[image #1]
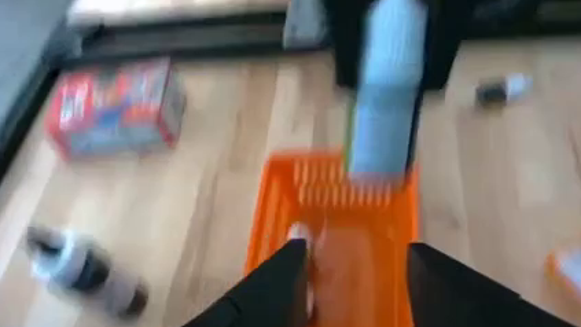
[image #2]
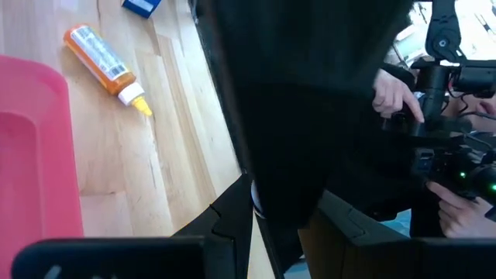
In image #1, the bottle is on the left.
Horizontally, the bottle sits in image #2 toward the left.
